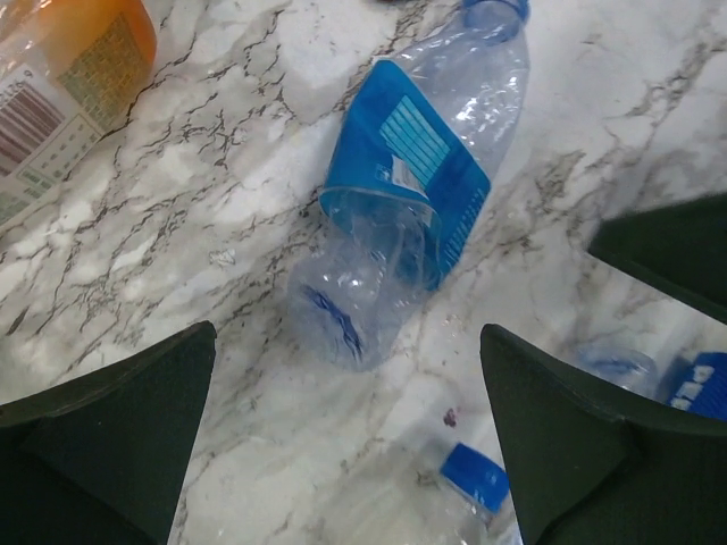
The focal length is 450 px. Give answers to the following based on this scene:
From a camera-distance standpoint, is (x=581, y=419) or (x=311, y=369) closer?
(x=581, y=419)

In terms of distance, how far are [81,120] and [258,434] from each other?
146 mm

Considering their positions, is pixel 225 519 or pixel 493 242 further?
pixel 493 242

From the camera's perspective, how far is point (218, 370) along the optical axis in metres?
0.201

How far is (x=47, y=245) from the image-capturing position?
7.14 inches

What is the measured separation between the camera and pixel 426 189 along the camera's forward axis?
0.661 ft

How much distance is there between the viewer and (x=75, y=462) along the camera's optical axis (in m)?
0.078

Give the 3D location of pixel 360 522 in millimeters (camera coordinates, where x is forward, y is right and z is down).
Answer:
(221, -3, 123)

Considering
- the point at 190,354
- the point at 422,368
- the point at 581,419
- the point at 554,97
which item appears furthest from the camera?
the point at 554,97

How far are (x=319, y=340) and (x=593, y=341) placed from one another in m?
0.164

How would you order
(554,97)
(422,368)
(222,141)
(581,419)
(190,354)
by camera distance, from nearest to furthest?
(581,419) < (190,354) < (222,141) < (422,368) < (554,97)

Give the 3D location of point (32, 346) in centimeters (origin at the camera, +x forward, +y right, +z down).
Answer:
(18.0, -13.7, 2.8)

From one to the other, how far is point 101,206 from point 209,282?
0.178 feet

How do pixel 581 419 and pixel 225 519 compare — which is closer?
pixel 581 419

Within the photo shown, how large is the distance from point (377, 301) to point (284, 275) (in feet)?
0.157

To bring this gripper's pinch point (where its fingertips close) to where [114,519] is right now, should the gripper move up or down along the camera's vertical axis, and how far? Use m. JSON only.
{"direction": "down", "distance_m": 0.030}

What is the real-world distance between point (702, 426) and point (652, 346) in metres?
0.246

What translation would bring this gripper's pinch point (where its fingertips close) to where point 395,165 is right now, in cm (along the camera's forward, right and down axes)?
(2.9, 1.8, -6.4)

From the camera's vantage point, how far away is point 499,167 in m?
0.242

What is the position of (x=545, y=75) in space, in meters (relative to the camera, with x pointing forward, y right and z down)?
(0.250, 0.101, -0.115)

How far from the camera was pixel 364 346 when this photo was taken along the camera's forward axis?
0.725ft

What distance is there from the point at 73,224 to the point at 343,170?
4.57 inches

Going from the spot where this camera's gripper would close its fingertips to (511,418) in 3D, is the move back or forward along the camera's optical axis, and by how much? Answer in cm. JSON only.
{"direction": "back", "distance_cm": 3.1}

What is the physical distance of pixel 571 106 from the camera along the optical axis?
25.6 centimetres

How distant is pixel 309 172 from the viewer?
0.212 metres

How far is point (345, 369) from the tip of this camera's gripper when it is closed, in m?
0.074

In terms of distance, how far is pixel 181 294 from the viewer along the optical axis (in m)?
0.196
